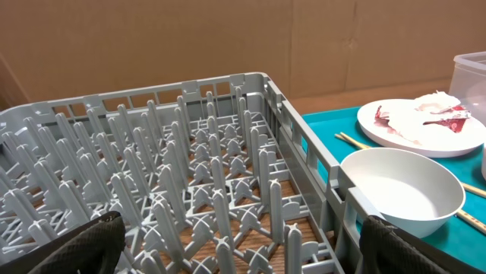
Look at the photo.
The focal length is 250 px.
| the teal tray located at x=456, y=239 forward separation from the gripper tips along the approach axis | 11.1 cm |
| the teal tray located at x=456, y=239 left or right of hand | Right |
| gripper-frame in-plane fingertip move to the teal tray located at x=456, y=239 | 22.2 cm to the right, 13.3 cm down |
